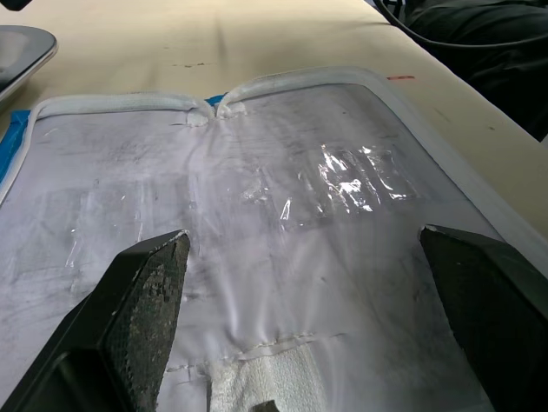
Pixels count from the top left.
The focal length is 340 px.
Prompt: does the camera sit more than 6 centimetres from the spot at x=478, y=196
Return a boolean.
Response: true

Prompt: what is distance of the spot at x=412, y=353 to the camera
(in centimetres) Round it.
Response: I'd say 8 centimetres.

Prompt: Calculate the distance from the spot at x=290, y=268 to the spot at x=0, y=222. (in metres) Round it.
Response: Estimated: 0.10 metres.

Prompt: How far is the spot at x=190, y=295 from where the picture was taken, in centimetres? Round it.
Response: About 10 centimetres.

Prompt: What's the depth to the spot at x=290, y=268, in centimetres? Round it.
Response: Approximately 10 centimetres.

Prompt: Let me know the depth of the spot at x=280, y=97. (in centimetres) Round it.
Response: Maybe 17 centimetres.

